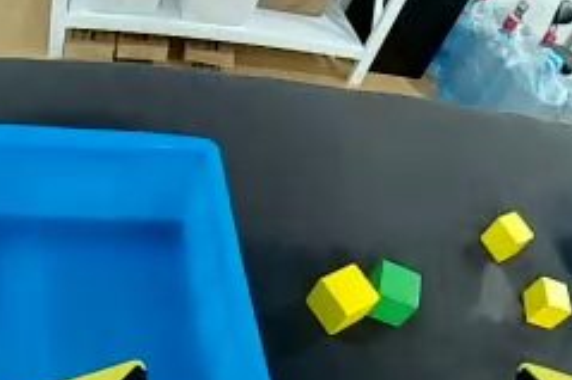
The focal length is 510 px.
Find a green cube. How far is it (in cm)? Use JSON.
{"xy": [398, 285], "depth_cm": 33.4}
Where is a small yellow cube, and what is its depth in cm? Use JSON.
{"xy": [549, 302], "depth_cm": 38.2}
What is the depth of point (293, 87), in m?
0.478
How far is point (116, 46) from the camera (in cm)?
146.9
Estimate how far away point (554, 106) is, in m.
1.727
